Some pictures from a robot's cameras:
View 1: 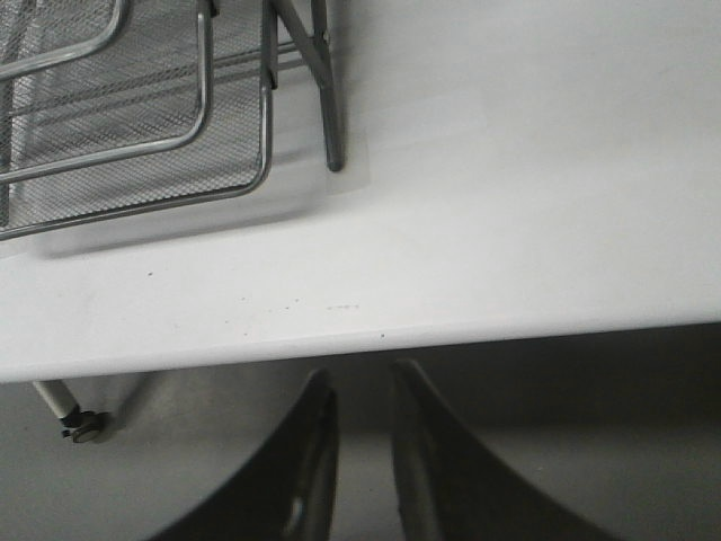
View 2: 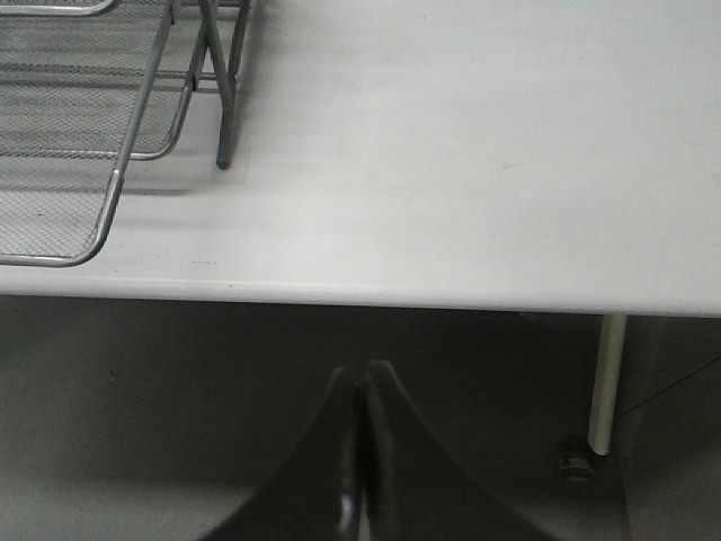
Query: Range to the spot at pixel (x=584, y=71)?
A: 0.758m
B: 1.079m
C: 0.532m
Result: C
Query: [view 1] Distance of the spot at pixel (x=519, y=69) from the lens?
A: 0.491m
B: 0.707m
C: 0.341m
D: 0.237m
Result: C
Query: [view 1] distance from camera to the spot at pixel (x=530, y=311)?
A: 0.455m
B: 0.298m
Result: B
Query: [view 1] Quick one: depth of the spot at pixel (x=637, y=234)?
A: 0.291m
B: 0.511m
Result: A
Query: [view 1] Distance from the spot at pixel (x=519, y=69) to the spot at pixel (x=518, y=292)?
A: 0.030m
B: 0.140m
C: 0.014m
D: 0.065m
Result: B
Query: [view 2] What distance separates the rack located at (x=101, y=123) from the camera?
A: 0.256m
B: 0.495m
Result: B
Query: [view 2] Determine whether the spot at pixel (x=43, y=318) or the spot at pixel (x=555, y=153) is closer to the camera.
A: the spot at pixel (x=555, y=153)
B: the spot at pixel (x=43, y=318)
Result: A
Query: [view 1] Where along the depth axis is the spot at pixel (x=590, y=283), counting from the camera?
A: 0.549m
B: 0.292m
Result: B
